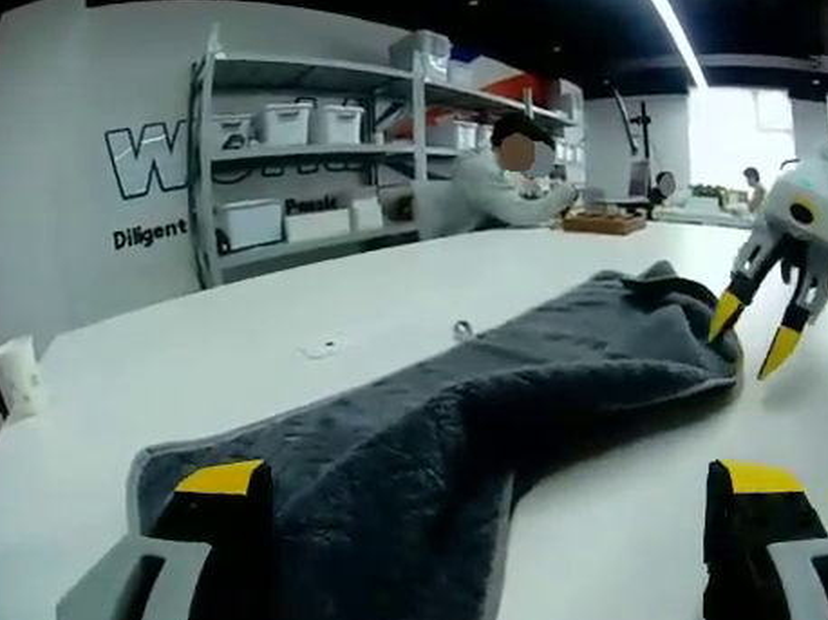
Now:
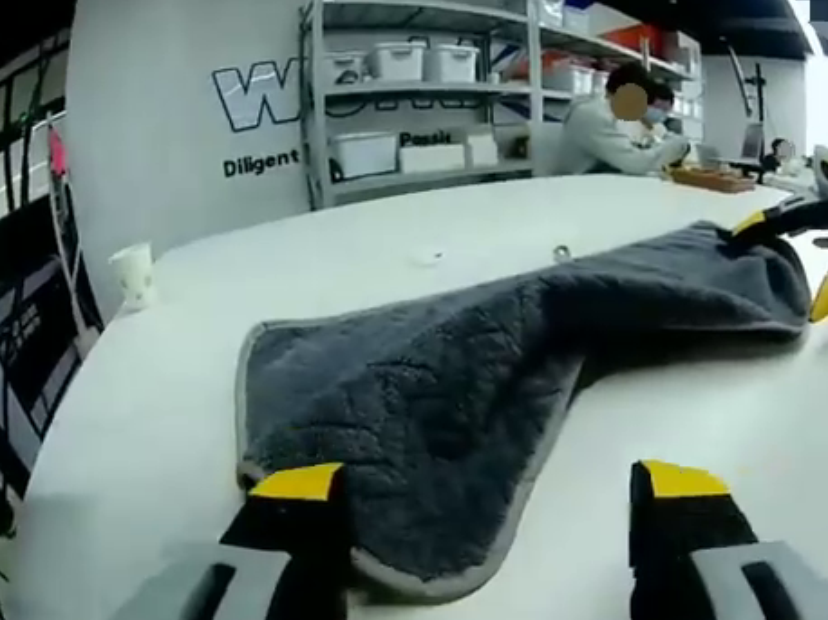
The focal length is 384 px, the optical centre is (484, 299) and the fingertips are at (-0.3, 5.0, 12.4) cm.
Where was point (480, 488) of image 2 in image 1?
out of view
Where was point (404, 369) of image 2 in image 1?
[313, 534]
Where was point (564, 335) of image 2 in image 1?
[492, 447]
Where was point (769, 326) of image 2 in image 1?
[707, 385]
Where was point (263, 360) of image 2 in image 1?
[154, 494]
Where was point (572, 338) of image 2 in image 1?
[501, 450]
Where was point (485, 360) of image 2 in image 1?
[406, 505]
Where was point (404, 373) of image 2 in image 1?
[313, 538]
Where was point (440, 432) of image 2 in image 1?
[372, 597]
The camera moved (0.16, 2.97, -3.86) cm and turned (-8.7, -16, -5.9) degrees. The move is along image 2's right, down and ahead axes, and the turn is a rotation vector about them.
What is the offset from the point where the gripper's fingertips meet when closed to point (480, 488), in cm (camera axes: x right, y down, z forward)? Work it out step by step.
Same point in image 1: out of view, so can't triangulate
Depth ≈ 16.0 cm
Right of the camera ≈ -0.2 cm
Down from the camera ≈ 8.7 cm
From the fingertips = (right, down, depth) - fingertips = (-0.2, 8.7, 16.0) - (-0.3, 5.0, 12.4) = (0.1, 3.7, 3.6) cm
Between the fingers? no
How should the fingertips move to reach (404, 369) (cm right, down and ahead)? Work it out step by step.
Same point in image 1: (313, 534)
Lens distortion: too large to triangulate
Depth ≈ 17.9 cm
Right of the camera ≈ -3.9 cm
Down from the camera ≈ 3.4 cm
From the fingertips = (right, down, depth) - fingertips = (-3.9, 3.4, 17.9) - (-0.3, 5.0, 12.4) = (-3.6, -1.6, 5.5) cm
Between the fingers? no
